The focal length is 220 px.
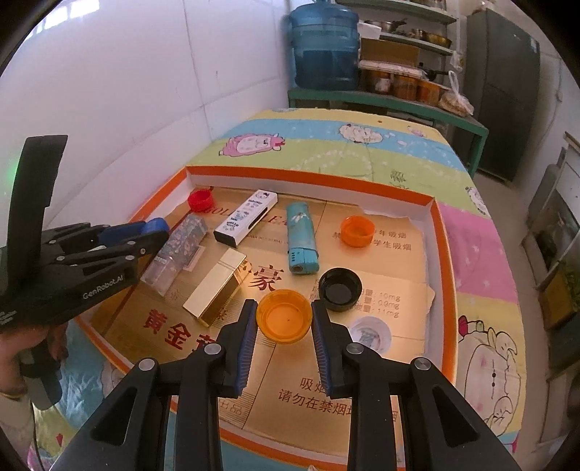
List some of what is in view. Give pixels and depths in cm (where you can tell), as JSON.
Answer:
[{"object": "black cap", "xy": [340, 283], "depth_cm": 15.5}, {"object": "clear cap", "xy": [370, 333]}, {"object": "orange cap", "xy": [284, 315], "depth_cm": 11.8}, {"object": "tray", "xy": [437, 232], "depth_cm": 16.5}]

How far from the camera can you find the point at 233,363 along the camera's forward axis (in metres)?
0.070

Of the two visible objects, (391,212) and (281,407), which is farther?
(391,212)

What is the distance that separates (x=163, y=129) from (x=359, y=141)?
339 mm

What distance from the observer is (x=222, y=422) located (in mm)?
103

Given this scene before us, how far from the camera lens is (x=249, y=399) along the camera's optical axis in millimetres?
117

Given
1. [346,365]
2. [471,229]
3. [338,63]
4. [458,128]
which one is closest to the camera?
[346,365]

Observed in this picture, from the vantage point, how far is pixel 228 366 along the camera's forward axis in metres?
0.069

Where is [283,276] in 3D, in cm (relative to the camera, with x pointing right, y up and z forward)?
(-0.2, -2.2, 17.3)

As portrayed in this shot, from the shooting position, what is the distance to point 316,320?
0.099 metres

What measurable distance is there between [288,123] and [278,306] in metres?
0.441

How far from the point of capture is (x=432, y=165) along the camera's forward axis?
0.294 m

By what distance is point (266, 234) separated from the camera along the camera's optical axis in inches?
8.11

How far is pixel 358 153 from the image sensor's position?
1.029ft

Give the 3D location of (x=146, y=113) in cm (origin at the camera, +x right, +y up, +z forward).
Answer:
(-21.5, 20.9, 25.0)

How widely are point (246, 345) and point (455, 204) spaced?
0.959 feet

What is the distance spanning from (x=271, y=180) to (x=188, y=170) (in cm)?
12.0

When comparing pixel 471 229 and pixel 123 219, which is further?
pixel 123 219
